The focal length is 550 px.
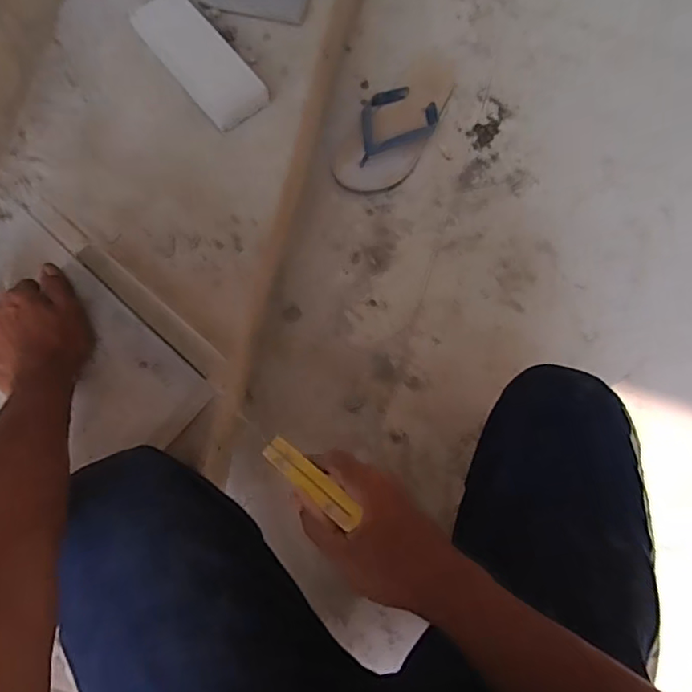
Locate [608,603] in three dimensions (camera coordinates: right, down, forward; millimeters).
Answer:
(226, 221, 468)

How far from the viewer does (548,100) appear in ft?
2.937

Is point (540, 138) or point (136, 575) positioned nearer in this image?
point (136, 575)

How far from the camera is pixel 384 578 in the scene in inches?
15.20

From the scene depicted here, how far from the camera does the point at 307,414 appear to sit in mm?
780

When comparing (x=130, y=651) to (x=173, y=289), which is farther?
(x=173, y=289)

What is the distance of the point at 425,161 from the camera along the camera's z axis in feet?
2.862

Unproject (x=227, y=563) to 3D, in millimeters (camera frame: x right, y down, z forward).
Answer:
(-102, 187, 468)

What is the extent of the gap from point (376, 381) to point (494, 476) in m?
0.266

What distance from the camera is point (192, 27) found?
67.0cm

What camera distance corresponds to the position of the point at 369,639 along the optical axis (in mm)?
733

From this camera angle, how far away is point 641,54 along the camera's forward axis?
2.989 feet

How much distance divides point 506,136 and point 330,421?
54.0 centimetres

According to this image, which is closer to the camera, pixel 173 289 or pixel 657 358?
pixel 173 289

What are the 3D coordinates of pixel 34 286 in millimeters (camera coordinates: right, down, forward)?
(-321, -61, 564)

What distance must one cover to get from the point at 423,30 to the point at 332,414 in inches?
25.68

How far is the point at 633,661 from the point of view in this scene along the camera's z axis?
44.6cm

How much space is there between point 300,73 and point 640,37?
0.608 m

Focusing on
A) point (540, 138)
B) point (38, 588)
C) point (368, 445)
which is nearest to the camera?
point (38, 588)

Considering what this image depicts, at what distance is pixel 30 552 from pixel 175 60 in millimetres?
602

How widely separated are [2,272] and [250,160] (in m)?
0.329

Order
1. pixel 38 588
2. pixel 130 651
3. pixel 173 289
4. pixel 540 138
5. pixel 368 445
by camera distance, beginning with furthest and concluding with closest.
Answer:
pixel 540 138 > pixel 368 445 > pixel 173 289 > pixel 130 651 > pixel 38 588

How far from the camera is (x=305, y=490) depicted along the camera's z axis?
0.422 meters
